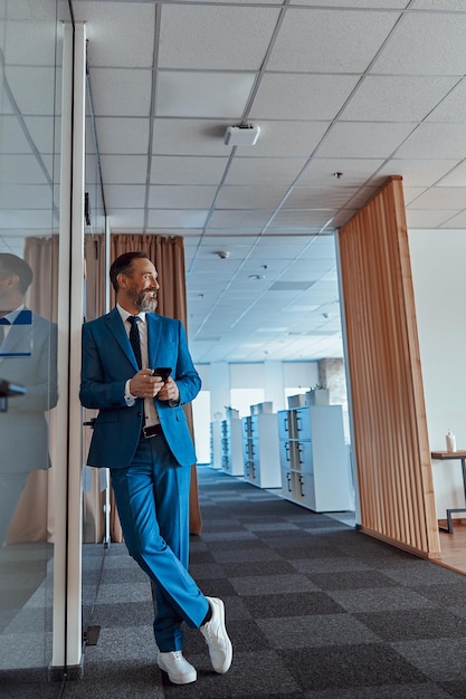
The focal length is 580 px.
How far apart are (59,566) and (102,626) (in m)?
0.78

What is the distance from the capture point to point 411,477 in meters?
4.32

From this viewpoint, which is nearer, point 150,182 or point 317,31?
point 317,31

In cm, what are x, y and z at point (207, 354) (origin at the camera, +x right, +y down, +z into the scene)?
(-64, 12, 1435)

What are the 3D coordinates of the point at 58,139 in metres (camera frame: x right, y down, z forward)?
(-0.69, -0.83, 2.29)

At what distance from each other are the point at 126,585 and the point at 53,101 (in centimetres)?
273

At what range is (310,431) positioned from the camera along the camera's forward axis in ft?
21.8

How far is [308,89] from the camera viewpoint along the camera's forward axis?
134 inches

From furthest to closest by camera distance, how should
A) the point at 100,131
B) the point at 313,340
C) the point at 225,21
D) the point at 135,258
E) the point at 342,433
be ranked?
the point at 313,340 > the point at 342,433 > the point at 100,131 > the point at 225,21 > the point at 135,258

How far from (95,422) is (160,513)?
0.42 meters

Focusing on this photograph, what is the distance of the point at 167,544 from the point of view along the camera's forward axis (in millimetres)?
2158

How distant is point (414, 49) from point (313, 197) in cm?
189

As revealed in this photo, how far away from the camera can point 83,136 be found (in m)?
2.48

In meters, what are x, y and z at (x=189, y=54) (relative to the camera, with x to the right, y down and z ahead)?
(-0.23, -1.55, 3.03)

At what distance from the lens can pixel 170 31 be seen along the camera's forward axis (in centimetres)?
286

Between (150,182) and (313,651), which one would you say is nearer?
(313,651)

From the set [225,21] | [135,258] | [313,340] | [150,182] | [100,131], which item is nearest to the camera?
[135,258]

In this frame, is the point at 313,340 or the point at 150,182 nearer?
the point at 150,182

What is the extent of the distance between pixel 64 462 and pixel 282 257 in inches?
190

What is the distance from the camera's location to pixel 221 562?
13.4 ft

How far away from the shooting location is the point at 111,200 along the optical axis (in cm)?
482

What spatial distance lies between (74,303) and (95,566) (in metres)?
1.61

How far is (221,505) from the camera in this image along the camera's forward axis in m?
7.42
